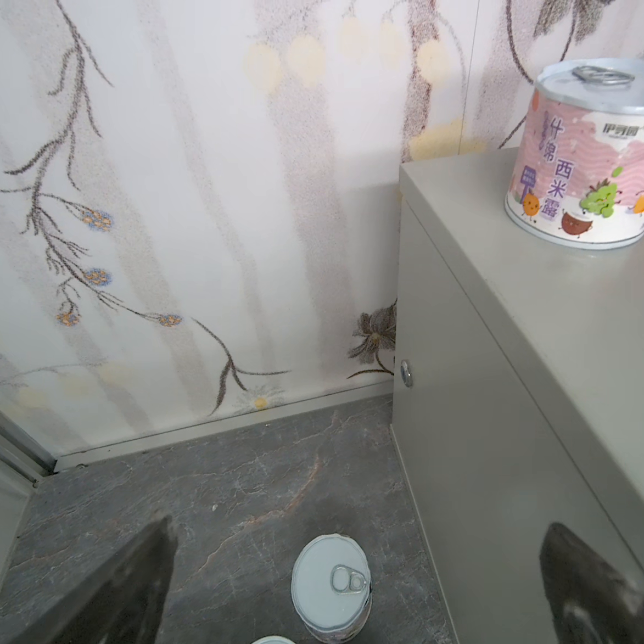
What's the sideways correction so the jaws line up with the short pink can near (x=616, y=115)? Measure in cm. right 10.8 centimeters
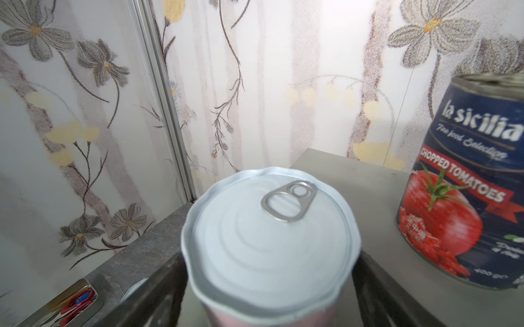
What's the sideways correction so the jaws line up with the short pink can near (x=271, y=243)? Measure in cm. right 0.2 centimeters
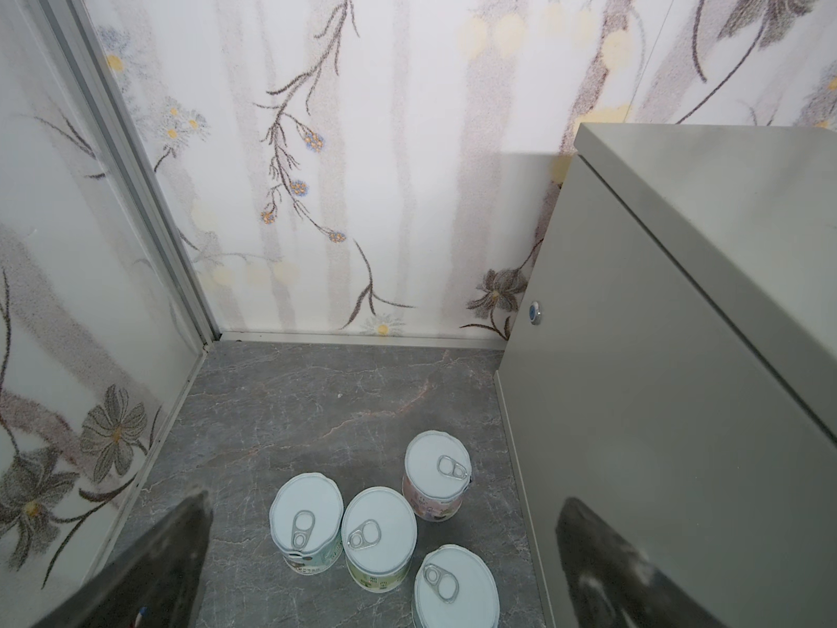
What's the sideways correction so the jaws line up with the short pink can? Measure in cm. right 6.7 centimeters
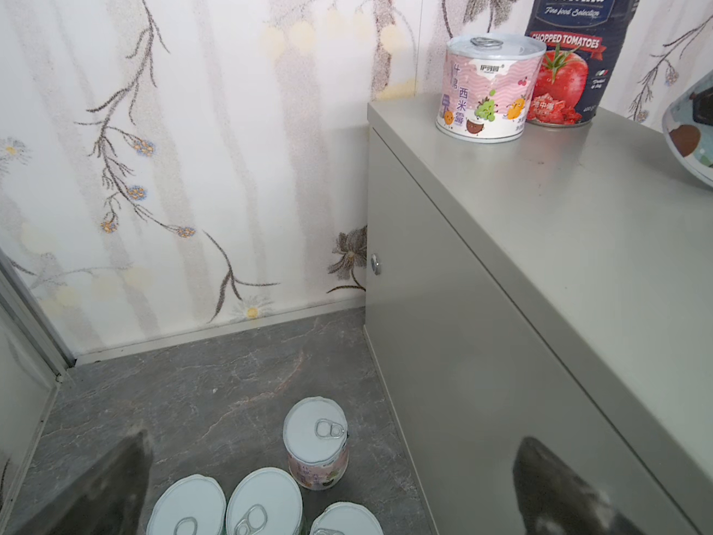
What's the sideways correction so the jaws line up with the short pink can near (x=316, y=420)? Measure in cm. left 1.3 centimeters
